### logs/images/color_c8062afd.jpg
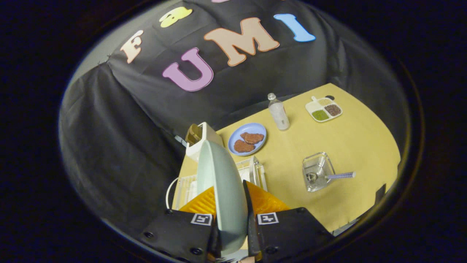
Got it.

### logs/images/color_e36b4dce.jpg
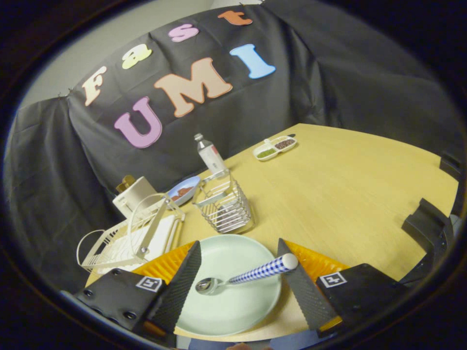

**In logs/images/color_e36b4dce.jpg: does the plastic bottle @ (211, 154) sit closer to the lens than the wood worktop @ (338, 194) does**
Nope

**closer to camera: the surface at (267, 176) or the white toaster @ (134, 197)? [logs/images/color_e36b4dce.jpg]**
The surface at (267, 176)

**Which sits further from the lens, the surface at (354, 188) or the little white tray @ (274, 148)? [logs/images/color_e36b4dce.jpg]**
The little white tray @ (274, 148)

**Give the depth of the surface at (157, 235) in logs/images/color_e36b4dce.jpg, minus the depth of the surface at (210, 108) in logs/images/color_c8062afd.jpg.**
-45.5 cm

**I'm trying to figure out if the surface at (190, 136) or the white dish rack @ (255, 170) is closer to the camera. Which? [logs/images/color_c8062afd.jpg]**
The white dish rack @ (255, 170)

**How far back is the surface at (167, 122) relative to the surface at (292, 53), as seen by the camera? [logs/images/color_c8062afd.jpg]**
37.4 cm

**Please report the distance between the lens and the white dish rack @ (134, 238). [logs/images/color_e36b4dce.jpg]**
45.8 cm

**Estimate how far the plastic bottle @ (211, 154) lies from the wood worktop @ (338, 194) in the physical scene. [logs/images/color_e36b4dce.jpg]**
42.8 cm

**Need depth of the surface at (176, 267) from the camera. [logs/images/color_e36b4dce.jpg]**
9.0 cm

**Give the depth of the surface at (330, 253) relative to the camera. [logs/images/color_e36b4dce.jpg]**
14.9 cm

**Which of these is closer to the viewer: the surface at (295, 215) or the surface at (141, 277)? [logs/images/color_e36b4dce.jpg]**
The surface at (141, 277)

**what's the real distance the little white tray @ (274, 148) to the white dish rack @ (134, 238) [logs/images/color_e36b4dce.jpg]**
64.1 cm

